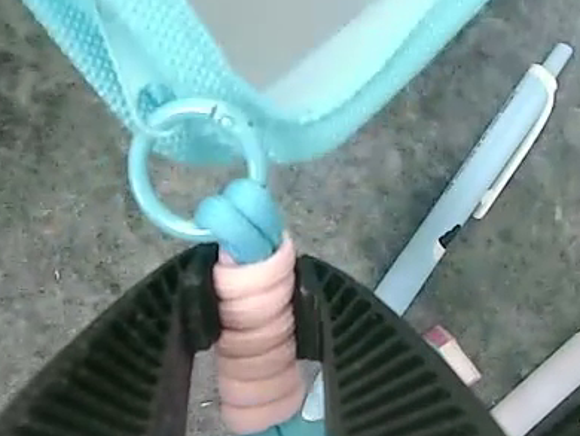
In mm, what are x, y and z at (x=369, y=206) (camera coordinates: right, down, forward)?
(25, -4, 209)

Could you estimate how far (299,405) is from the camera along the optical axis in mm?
138

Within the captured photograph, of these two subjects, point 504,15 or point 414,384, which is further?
point 504,15

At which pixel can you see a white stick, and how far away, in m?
(565, 372), 0.222 m

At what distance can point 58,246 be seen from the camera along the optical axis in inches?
7.99

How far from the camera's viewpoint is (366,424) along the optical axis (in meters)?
0.093

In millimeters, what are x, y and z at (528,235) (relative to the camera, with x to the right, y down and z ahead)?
(77, 6, 215)

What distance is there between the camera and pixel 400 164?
207mm

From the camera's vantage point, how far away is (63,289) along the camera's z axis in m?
0.206

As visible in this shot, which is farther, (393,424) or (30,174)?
(30,174)

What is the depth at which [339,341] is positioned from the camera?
10.9cm

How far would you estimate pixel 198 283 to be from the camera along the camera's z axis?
0.118m

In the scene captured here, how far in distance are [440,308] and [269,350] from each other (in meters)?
0.104

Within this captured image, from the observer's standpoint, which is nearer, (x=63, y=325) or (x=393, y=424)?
(x=393, y=424)

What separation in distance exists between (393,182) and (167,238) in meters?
0.072

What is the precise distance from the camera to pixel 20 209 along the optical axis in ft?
0.655

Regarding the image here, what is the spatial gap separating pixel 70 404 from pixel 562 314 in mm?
176

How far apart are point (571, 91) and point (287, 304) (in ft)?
0.431

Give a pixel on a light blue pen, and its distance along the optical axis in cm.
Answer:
[482,176], 20.7 cm
